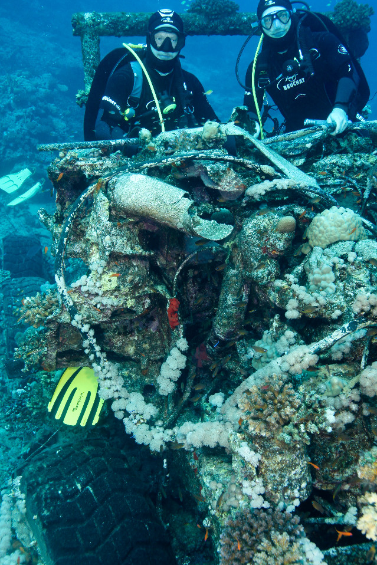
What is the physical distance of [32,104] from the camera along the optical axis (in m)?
18.8

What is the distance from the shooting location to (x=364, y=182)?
3.92 metres

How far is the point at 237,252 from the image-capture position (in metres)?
3.17

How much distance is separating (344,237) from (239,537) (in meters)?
2.40

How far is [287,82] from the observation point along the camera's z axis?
585 cm

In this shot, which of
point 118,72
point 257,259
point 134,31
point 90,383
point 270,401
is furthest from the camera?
point 134,31

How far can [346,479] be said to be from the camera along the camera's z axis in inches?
90.1

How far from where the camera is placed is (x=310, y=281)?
111 inches

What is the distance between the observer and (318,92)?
5.82m

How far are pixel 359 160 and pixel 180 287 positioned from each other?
286 centimetres

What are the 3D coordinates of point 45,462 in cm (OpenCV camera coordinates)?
(-130, 163, 308)

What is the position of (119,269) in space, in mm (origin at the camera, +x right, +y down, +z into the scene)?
(-649, -130, 3127)

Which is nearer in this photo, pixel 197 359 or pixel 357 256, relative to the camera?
pixel 357 256

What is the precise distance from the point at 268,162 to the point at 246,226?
1.19 m

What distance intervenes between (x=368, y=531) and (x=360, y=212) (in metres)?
3.03

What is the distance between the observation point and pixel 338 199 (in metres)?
3.94

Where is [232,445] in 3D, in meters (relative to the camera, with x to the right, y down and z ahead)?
(0.32, 1.20, 2.46)

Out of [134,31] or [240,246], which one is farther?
[134,31]

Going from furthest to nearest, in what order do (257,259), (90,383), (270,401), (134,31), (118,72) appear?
(134,31) > (118,72) > (90,383) > (257,259) > (270,401)

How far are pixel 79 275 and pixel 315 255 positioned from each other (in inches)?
224

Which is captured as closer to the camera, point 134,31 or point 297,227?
point 297,227

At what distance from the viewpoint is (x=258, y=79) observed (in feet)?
19.3

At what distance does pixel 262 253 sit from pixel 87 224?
5.69ft
